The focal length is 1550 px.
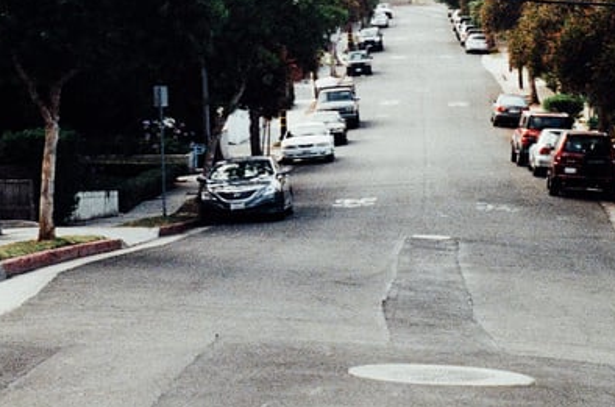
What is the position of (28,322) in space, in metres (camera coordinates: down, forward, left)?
(1.29, 17.30, 3.06)

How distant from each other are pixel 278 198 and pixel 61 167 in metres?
5.34

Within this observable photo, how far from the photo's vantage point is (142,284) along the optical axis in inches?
856

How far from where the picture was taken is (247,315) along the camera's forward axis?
719 inches

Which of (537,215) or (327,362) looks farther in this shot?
(537,215)

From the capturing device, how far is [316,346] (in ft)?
50.8

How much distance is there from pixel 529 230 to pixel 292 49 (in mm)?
16922

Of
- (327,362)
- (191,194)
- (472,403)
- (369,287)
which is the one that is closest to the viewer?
(472,403)

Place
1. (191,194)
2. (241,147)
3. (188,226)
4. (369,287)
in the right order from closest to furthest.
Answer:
(369,287) → (188,226) → (191,194) → (241,147)

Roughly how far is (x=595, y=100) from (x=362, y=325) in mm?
27298

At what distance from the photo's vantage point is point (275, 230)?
3335 cm

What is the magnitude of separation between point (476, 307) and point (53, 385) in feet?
28.7

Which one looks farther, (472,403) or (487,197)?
(487,197)

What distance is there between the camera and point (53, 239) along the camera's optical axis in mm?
28770

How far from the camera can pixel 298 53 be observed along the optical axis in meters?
48.9

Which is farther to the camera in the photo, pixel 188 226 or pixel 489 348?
pixel 188 226

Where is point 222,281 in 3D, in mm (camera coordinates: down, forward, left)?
(1122, 22579, 1224)

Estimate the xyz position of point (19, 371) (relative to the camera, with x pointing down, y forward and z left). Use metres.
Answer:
(1.48, 13.95, 2.54)

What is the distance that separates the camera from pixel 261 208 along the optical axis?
35814 mm

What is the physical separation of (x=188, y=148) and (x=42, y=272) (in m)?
30.6

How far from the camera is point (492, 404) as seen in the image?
12165 mm

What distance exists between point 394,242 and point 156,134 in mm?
25190

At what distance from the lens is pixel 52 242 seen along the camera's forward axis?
92.5 ft
